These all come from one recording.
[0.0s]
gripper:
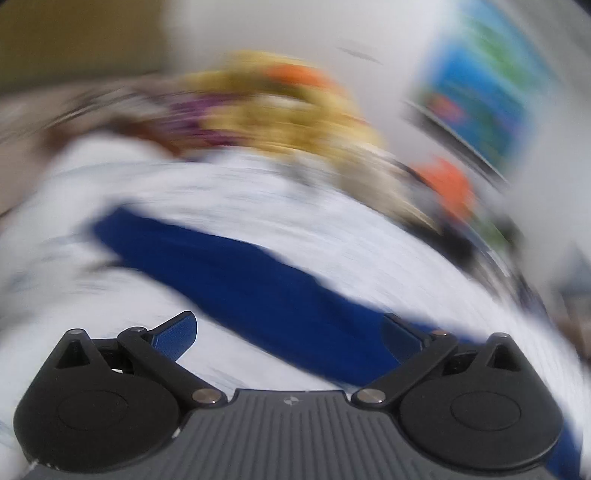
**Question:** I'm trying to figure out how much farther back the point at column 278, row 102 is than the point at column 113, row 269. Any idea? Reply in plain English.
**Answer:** Looks like 46.3 cm.

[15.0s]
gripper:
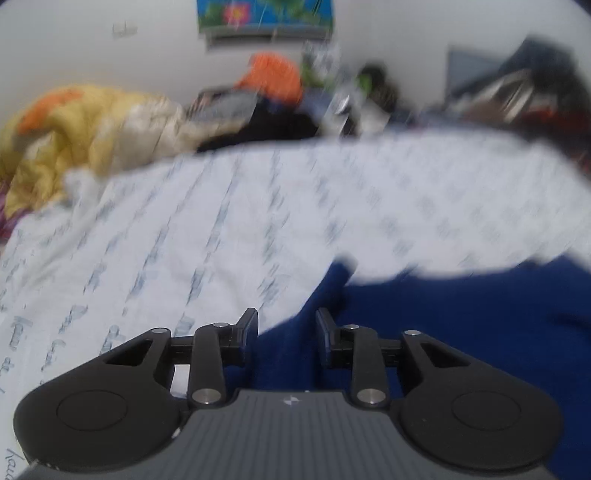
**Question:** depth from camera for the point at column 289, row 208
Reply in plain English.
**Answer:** Estimated at 34.1 cm.

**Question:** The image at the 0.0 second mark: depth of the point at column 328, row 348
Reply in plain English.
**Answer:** It's roughly 23.5 cm from the lens.

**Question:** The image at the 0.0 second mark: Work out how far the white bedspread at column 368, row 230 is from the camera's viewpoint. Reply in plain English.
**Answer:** The camera is 51.1 cm from the white bedspread at column 368, row 230.

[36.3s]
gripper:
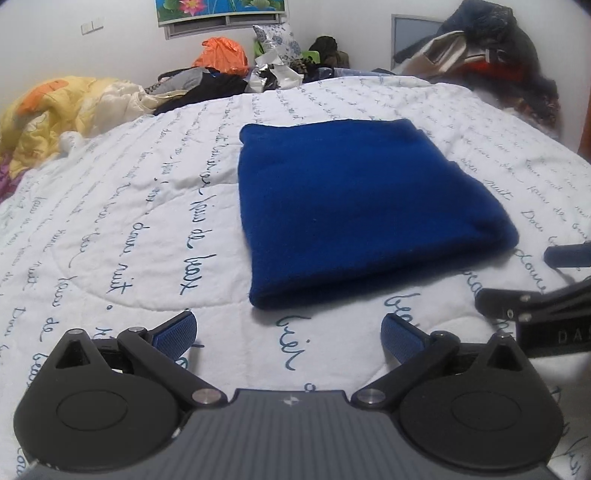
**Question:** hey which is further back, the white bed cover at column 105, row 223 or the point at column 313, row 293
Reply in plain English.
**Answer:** The white bed cover at column 105, row 223, it's more distant.

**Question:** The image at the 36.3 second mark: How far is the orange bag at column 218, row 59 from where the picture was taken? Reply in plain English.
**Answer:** About 129.1 cm.

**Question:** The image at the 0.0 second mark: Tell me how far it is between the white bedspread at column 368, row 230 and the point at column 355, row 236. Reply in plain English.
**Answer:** Roughly 6.7 cm.

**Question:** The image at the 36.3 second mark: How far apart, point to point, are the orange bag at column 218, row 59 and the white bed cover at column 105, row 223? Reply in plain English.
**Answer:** approx 144.9 cm

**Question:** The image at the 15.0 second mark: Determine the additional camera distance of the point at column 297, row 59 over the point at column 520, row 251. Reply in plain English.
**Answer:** It's 173.0 cm farther away.

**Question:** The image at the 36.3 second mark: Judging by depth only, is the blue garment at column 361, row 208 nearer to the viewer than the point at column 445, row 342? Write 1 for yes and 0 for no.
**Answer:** 0

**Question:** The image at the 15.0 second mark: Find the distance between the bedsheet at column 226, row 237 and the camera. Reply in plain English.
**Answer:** About 29.6 cm.

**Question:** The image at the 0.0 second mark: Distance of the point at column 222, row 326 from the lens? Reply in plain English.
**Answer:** Somewhere near 20.1 cm.

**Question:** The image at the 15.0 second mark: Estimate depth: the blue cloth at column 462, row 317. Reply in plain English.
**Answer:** 17.5 cm, roughly.

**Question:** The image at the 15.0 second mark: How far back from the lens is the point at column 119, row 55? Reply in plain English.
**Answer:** About 134.5 cm.

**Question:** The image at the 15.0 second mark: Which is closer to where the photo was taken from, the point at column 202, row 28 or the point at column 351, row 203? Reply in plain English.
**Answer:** the point at column 351, row 203

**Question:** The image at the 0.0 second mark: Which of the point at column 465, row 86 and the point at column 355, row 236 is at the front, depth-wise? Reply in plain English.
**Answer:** Going with the point at column 355, row 236.

